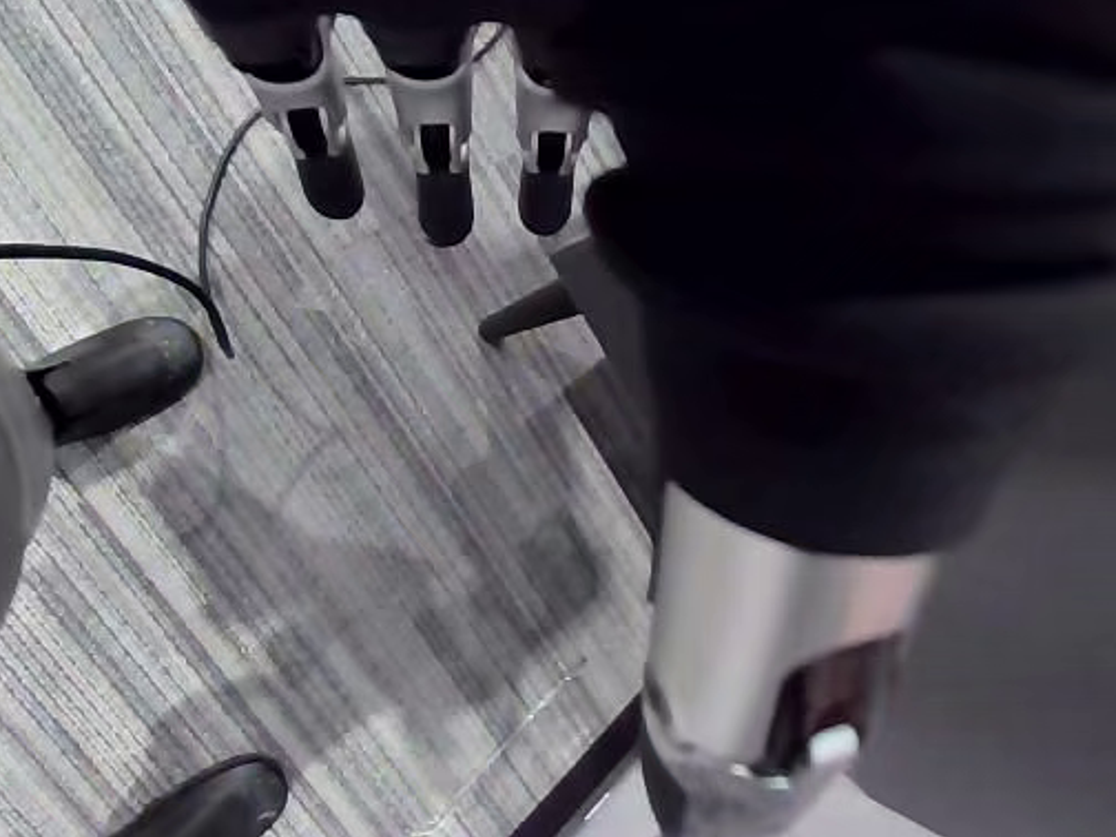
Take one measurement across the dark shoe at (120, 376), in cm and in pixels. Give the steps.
Actual size ≈ 7.1 cm
Edges: (102, 333), (139, 419)
Size in the image = √((139 - 102)² + (419 - 333)²) = 94 px
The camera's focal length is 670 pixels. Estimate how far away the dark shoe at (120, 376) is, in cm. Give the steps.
Distance = focal length · actual size / size in the image = 670 · 7.1 / 94 = 50.6 cm
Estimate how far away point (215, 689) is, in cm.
54.7
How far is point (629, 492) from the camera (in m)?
0.736
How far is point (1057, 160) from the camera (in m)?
0.045
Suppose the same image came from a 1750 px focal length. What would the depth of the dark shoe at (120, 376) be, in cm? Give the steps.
Distance = focal length · actual size / size in the image = 1750 · 7.1 / 94 = 132.2 cm
